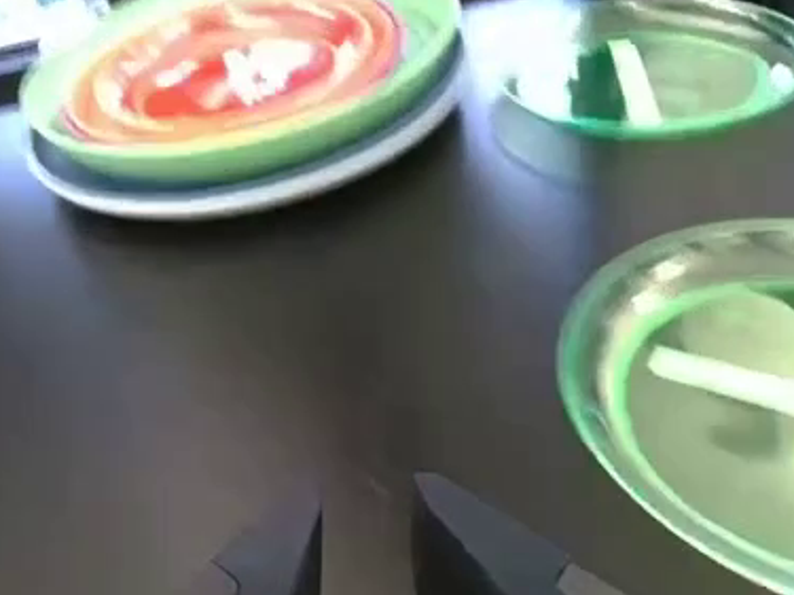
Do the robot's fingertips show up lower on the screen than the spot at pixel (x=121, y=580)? No.
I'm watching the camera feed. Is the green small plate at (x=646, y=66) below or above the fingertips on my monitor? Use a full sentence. The green small plate at (x=646, y=66) appears above the fingertips in the photo.
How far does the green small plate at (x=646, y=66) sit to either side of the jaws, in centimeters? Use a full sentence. Compared with the fingertips, the green small plate at (x=646, y=66) sits off to the side by 18.6cm to the right.
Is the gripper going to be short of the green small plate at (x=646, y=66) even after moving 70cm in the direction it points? No.
